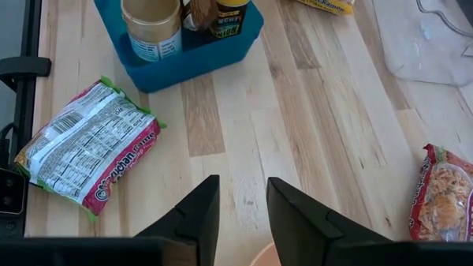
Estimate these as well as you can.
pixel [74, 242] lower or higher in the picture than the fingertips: Lower.
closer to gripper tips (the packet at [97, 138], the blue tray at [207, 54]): The packet.
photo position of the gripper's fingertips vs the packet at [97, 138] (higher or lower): Lower.
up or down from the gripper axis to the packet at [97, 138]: Down.
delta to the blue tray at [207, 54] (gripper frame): 2.8 cm to the left, 4.7 cm up, 24.2 cm forward.
